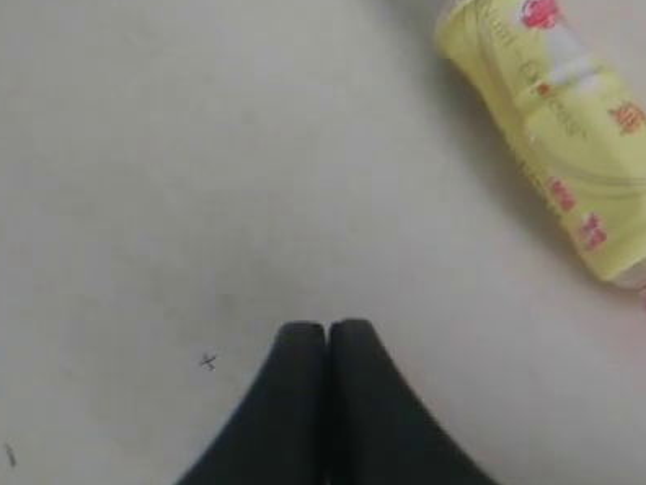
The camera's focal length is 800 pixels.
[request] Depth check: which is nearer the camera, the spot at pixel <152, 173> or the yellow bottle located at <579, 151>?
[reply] The yellow bottle located at <579, 151>.
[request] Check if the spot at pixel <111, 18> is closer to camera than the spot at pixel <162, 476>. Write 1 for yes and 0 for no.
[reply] 0
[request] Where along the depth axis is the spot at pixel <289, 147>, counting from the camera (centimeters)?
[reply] Approx. 45.9cm.
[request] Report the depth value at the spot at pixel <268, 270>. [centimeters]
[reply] Approx. 44.1cm.
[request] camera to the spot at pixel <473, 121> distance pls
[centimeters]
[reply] Approx. 46.0cm.
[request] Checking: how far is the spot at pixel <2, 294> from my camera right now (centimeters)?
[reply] Approx. 44.2cm.
